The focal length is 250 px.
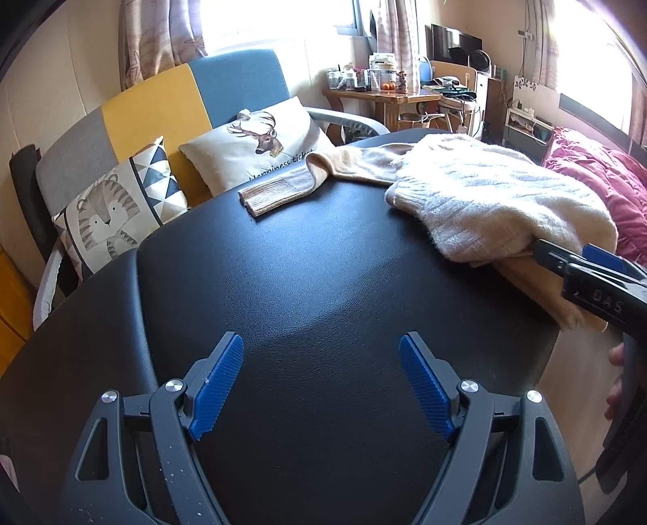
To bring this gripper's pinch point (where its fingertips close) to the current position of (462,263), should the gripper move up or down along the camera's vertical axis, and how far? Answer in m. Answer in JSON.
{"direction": "up", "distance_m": 0.039}

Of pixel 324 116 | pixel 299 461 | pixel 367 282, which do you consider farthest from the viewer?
pixel 324 116

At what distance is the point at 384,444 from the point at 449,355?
0.314 ft

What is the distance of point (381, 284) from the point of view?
0.254 meters

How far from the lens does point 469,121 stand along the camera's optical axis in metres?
1.694

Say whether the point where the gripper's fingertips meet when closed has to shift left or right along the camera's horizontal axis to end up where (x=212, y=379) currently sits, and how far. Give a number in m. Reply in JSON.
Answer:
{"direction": "left", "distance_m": 0.041}

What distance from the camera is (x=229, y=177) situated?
74.5 cm

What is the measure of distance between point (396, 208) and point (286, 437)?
315 mm

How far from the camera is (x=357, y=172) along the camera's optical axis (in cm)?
41.4

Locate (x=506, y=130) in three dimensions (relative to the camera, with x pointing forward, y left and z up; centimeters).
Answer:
(208.9, -237.7, 173.9)

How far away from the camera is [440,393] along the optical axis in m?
0.070

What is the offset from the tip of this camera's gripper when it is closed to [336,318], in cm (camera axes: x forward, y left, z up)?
(10.4, -1.6, -1.5)

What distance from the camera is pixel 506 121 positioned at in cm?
201.6

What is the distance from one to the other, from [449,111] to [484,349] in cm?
205.5

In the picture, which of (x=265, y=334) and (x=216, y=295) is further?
(x=216, y=295)

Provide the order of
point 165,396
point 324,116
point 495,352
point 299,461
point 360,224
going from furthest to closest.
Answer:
point 324,116
point 360,224
point 495,352
point 299,461
point 165,396

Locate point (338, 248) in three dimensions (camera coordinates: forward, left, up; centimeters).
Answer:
(29.9, -2.3, 2.2)

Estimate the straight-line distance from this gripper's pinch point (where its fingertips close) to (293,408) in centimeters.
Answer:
9.7

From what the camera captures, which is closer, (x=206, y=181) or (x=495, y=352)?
(x=495, y=352)

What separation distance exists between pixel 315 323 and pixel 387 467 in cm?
14.8

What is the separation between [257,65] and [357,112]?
0.949m

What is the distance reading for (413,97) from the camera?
1.044m

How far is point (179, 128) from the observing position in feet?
2.300

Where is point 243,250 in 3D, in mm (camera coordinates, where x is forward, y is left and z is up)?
(321, 102, 22)

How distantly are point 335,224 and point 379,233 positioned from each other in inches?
2.41

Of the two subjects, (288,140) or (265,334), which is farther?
(288,140)

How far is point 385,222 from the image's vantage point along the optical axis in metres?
0.323
